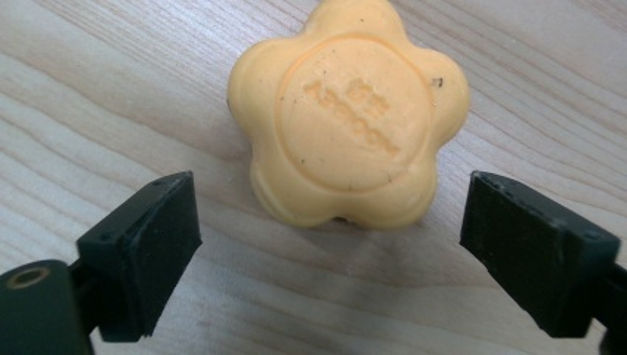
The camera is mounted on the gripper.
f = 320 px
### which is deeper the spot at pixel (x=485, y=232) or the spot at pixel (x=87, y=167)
spot at pixel (x=87, y=167)

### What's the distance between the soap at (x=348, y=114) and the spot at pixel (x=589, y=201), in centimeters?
10.7

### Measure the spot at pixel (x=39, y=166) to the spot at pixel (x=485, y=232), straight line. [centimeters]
14.1

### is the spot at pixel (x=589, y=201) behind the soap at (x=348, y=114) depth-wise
Yes

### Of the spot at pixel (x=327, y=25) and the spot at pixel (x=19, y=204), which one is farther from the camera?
spot at pixel (x=19, y=204)

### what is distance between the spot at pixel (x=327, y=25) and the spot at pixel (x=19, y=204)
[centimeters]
11.8

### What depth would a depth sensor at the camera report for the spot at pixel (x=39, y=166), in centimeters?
10.8

